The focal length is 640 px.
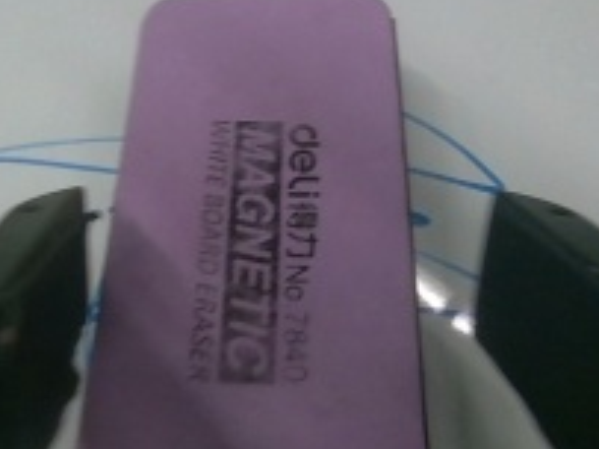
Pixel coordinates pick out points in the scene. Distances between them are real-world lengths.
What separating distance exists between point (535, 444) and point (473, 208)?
4.6 cm

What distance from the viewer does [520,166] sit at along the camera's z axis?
0.143 m

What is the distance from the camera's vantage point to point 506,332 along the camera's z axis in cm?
9.4

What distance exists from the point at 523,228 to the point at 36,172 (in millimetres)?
106

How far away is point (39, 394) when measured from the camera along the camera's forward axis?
73 mm

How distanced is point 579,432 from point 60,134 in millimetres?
121

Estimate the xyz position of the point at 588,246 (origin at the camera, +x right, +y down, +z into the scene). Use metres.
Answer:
(0.034, 0.003, 0.082)

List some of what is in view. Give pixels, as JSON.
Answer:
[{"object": "purple eraser", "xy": [267, 276]}]

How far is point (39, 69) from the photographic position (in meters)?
0.155

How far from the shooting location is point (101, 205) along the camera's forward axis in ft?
0.449

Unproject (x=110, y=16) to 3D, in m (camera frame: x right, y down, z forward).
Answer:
(-0.050, -0.055, 0.162)

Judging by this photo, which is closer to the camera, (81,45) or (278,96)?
(278,96)

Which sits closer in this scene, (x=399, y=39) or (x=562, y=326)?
(x=562, y=326)

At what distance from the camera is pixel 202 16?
0.353 ft

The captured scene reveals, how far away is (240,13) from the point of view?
0.108 metres

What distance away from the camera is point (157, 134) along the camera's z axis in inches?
3.82

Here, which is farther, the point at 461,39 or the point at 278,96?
the point at 461,39

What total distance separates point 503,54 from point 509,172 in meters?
0.032
